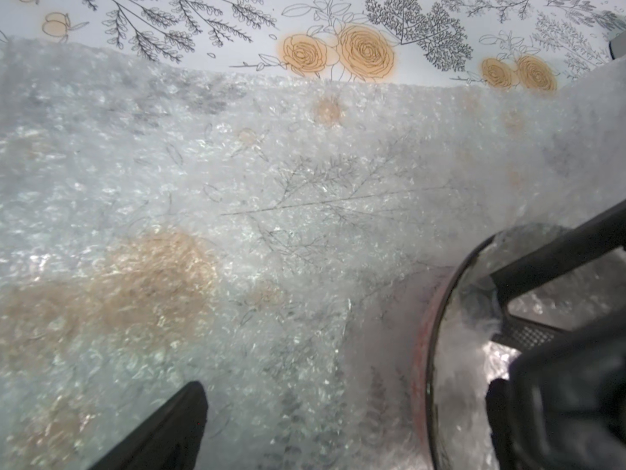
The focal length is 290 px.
distance from camera to the surface at (296, 350), in cm? Answer in a sentence. Answer: I'd estimate 13.1 cm.
The surface at (573, 28) to the surface at (363, 342), how far, in cm? Tell me briefly. Answer: Estimated: 32.4 cm.
delta depth the surface at (441, 75) vs the surface at (169, 353), in cm? Answer in a sentence. Answer: I'd say 6.7 cm.
distance from camera to the surface at (320, 165), in cm? Tell me briefly. Answer: 15.5 cm or so.
The surface at (363, 342) is how far from the camera, in cm? Answer in a sentence. Answer: The depth is 13.6 cm.
Depth of the surface at (573, 28) from the viewer, in cm? Answer in a sentence. Answer: The depth is 23.5 cm.
Estimate how far from the lens the surface at (120, 164) is. Answer in cm. Tell me briefly. Answer: 13.7 cm or so.
